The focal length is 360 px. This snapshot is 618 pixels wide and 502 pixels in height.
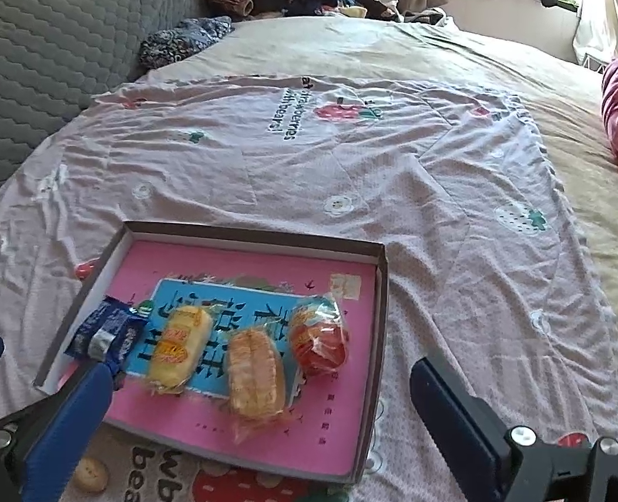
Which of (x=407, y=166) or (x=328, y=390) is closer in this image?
(x=328, y=390)

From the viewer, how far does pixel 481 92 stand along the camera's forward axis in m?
0.674

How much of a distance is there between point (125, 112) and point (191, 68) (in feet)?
1.034

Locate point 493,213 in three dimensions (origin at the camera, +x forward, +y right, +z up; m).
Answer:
(0.424, 0.240, 0.049)

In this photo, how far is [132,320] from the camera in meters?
0.314

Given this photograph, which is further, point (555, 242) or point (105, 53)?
point (105, 53)

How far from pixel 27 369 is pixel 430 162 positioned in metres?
0.581

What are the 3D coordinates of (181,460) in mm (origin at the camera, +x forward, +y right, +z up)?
(253, -102, -178)

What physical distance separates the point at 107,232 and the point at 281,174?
24.8cm

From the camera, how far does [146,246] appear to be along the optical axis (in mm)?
407

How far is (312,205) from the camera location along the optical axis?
435mm

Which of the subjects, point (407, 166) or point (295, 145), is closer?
point (407, 166)

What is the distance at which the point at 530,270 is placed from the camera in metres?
0.360

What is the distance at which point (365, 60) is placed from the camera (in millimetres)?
860

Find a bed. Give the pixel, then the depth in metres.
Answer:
(385, 152), 0.501 metres

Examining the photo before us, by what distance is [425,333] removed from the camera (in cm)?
32.2

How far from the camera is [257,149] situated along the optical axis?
524 mm

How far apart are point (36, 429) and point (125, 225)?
1.255 ft
